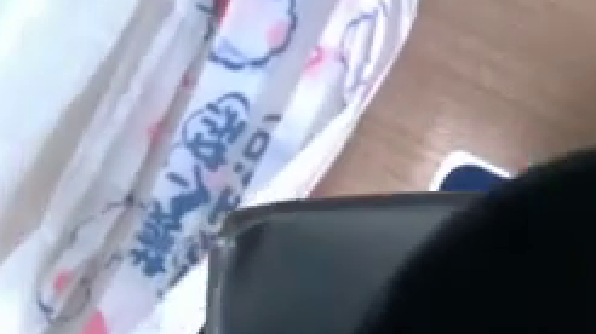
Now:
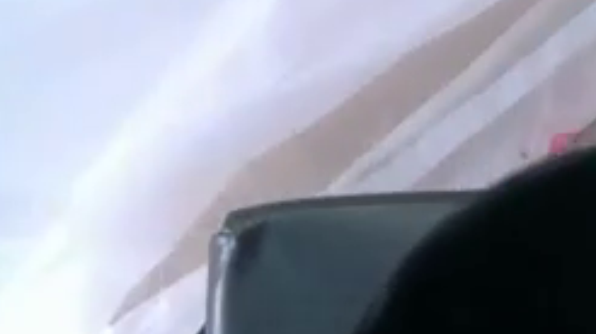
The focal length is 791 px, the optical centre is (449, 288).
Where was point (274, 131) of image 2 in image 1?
[12, 179]
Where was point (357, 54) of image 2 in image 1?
[35, 125]
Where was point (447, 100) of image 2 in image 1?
[94, 129]
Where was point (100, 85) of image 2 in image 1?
out of view
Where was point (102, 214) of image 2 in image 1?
out of view
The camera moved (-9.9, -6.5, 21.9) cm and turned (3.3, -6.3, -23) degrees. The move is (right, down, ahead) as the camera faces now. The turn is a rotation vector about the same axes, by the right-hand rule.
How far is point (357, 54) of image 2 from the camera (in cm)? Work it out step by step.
Match in image 1: (35, 125)
Lens distortion: small
Corrected for the turn = (35, 125) rotated by (-3.3, 6.3, 23) degrees = (224, 54)
Shift in x = 224 - 357 = -133 px
Pixels from centre = 224 - 449 = -225 px
Depth = (focal length · move right - pixels from centre · move ahead) / shift = (791 · (-9.9) - (-225) · 21.9) / (-133) = (-7830.9 - (-4927.5)) / (-133) = -2903.4 / (-133) = 21.8 cm
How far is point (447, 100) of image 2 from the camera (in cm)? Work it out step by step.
Match in image 1: (94, 129)
Lens distortion: small
Corrected for the turn = (94, 129) rotated by (-3.3, 6.3, 23) degrees = (271, 77)
Shift in x = 271 - 447 = -176 px
Pixels from centre = 271 - 449 = -178 px
Depth = (focal length · move right - pixels from centre · move ahead) / shift = (791 · (-9.9) - (-178) · 21.9) / (-176) = (-7830.9 - (-3898.2)) / (-176) = -3932.7 / (-176) = 22.3 cm
